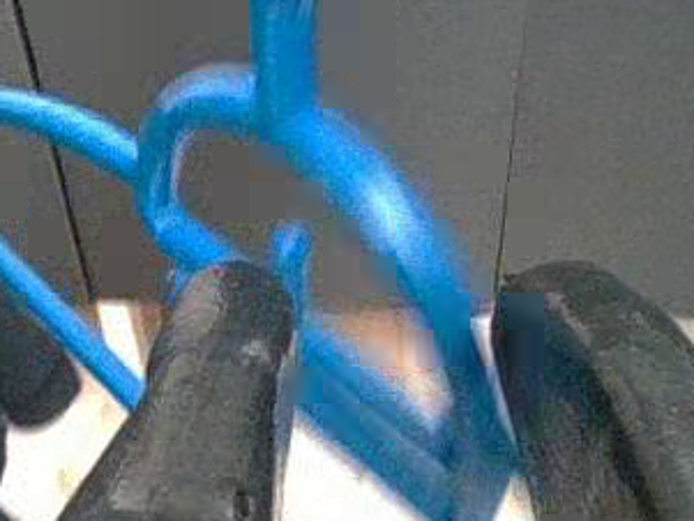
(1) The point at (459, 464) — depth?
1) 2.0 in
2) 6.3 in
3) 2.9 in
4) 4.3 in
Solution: 4
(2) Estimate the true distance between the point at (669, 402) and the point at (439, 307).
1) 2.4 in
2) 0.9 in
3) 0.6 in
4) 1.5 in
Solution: 4
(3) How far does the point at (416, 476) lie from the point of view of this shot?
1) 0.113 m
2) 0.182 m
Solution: 1
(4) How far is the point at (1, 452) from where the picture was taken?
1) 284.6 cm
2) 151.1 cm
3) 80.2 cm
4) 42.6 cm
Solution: 4
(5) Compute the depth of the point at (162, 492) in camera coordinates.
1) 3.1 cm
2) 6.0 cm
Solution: 2
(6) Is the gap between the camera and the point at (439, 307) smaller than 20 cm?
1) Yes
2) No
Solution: 1
